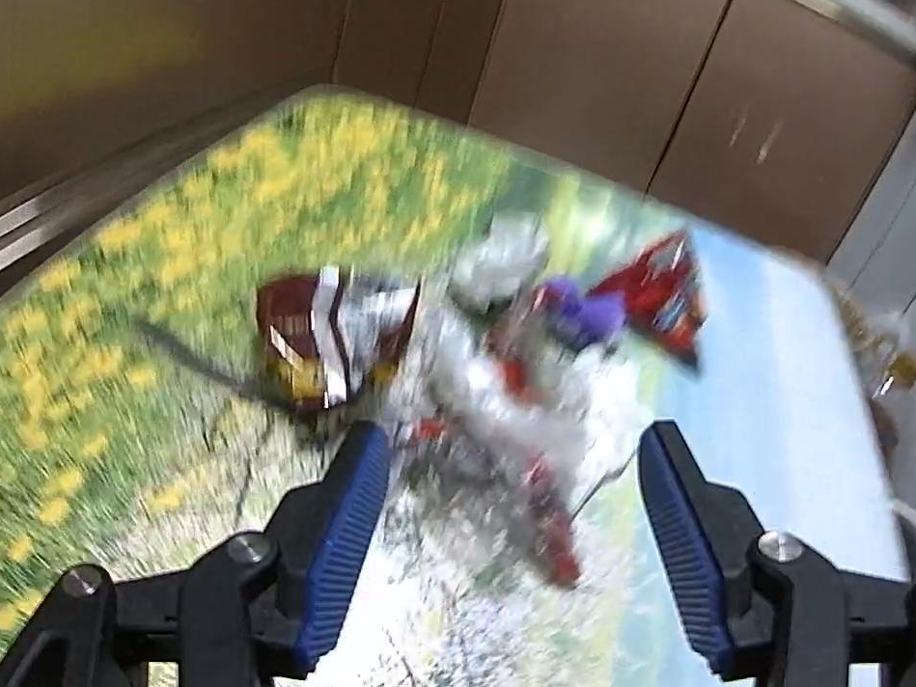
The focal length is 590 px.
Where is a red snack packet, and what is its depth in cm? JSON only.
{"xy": [659, 283], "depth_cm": 40.7}
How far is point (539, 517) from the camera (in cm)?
26.5
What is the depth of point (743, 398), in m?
0.394
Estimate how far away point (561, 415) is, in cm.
30.9
